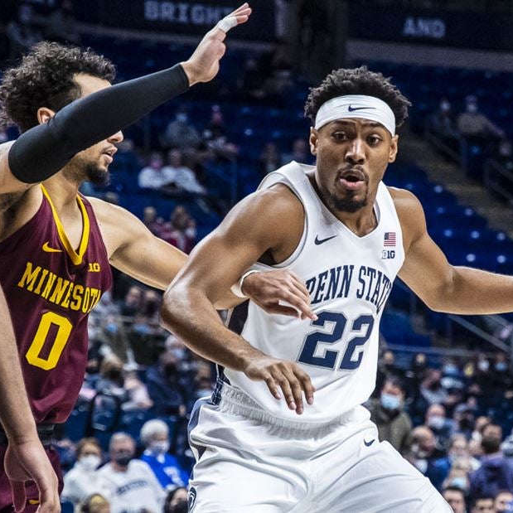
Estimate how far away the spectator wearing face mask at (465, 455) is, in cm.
1060.2
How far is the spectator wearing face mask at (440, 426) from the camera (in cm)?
1165.6
